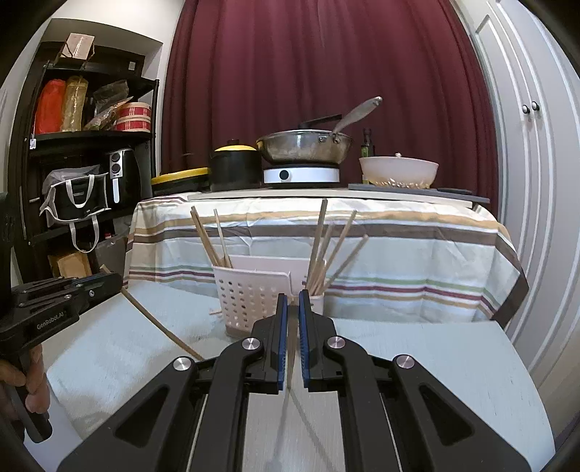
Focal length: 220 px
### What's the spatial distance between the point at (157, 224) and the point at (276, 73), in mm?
Approximately 908 mm

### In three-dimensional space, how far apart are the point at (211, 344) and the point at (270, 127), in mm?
Approximately 1016 mm

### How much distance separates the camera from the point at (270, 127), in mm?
Approximately 1017 mm

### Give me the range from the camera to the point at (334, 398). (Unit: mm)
Approximately 252 mm

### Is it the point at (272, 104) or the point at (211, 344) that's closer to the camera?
The point at (211, 344)

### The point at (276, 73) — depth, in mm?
Approximately 878 mm

